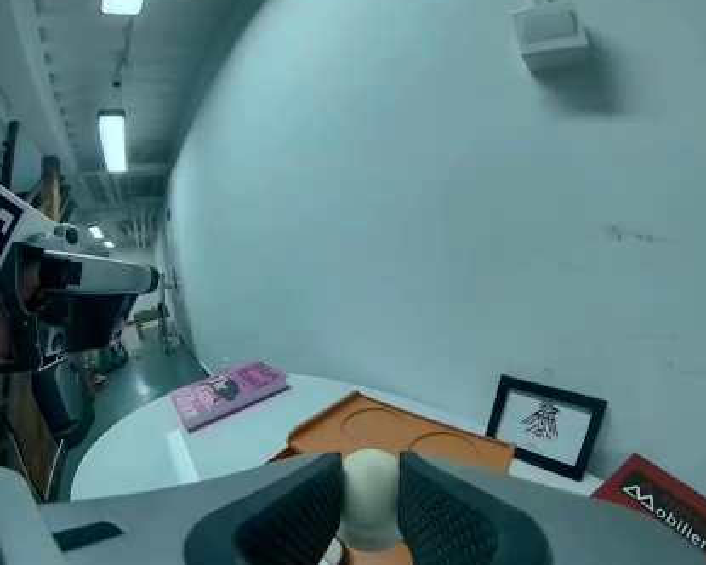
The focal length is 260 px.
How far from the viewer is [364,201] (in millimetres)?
519

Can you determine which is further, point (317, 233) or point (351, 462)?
point (317, 233)

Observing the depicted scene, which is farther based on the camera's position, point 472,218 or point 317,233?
point 317,233

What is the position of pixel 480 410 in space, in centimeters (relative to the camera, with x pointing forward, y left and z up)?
(36.0, -21.2, -20.7)

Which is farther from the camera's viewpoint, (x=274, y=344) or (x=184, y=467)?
(x=274, y=344)

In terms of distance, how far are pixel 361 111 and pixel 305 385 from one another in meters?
0.610

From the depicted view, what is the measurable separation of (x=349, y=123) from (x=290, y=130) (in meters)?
0.261

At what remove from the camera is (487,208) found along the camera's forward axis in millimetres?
343

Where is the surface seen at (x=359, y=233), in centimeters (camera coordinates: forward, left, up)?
(53.7, -1.4, 10.1)

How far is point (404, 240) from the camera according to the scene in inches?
18.02

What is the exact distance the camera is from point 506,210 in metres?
0.323

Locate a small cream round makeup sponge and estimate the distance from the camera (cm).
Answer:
(370, 496), 8.3 cm

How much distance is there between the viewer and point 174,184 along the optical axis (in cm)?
244.6

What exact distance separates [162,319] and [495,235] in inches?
172.33

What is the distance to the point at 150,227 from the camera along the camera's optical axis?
401.2cm

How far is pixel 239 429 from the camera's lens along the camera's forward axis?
0.406m

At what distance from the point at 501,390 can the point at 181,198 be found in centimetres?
273.0

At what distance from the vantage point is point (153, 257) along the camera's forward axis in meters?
4.171
